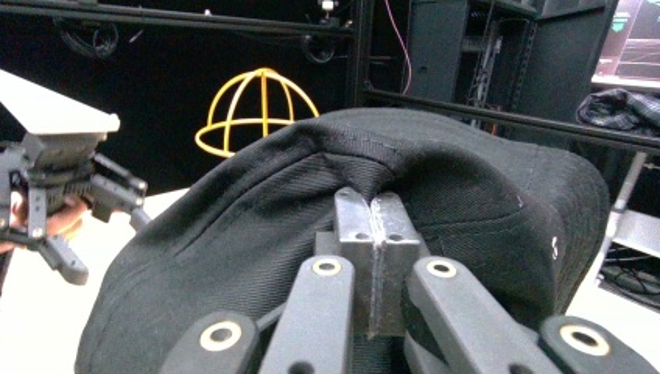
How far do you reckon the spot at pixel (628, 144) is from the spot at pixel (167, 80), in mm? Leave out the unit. 1403
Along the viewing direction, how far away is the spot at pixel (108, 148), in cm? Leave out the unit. 112.7
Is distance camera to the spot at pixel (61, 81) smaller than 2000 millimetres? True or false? True
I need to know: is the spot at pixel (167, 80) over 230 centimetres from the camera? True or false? False
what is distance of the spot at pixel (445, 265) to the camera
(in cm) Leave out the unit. 7.4
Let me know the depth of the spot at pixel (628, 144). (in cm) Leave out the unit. 87.6
